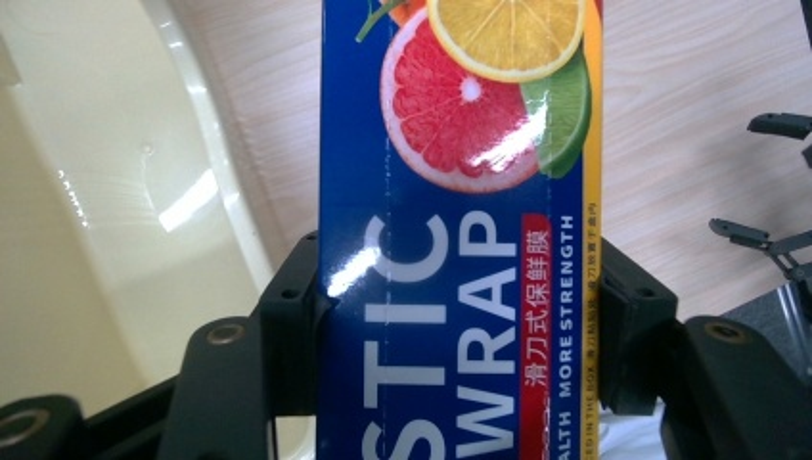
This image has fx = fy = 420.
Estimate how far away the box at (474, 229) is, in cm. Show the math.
Actual span ≈ 5.3 cm
Opposite edges: (321, 228), (599, 231)
Span in the image = √((599 - 321)² + (231 - 228)²) = 278 px
Distance from the camera = focal length · actual span / span in the image = 420 · 5.3 / 278 = 8.0 cm
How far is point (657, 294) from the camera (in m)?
0.074
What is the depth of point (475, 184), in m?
0.079
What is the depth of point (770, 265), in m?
0.423
